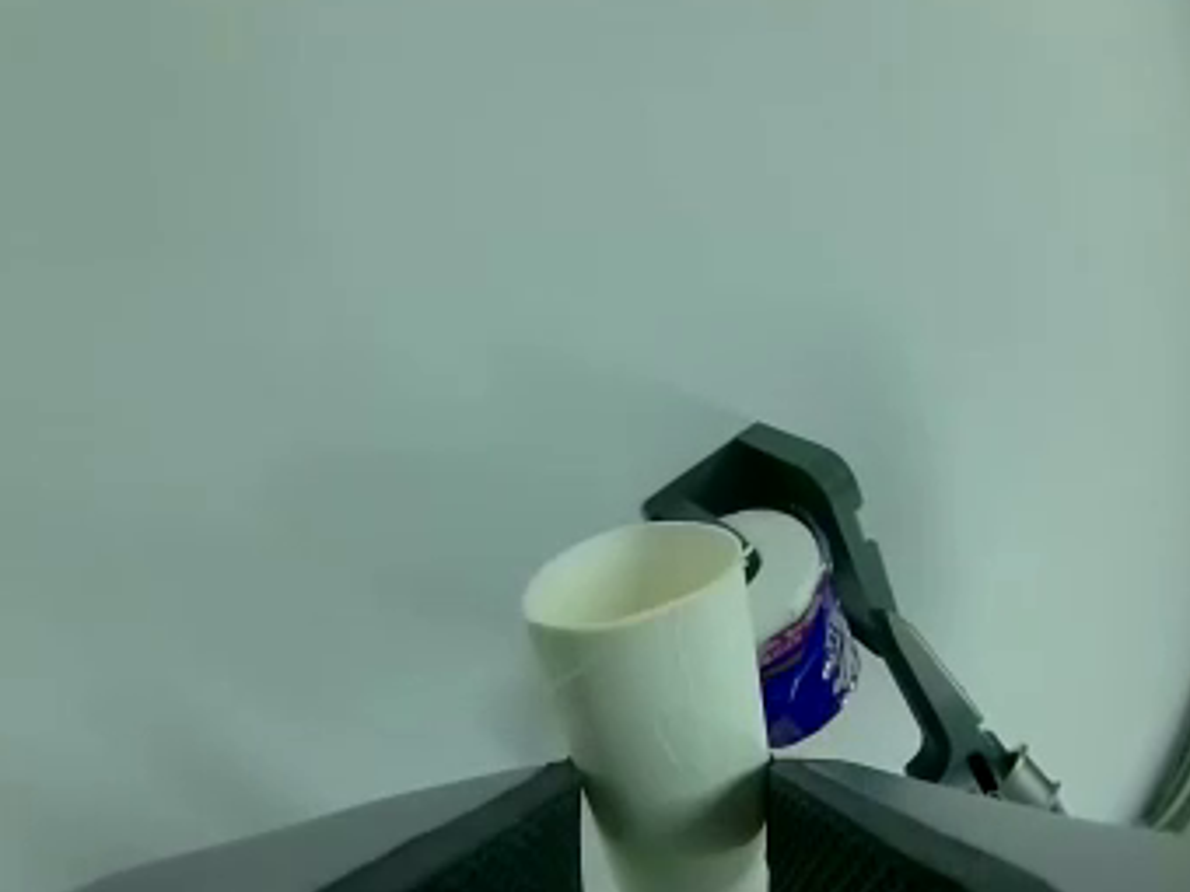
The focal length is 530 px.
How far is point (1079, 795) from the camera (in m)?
1.071
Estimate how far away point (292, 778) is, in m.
0.302
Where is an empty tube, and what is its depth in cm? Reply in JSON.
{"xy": [656, 683], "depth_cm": 9.7}
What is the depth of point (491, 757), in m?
0.357
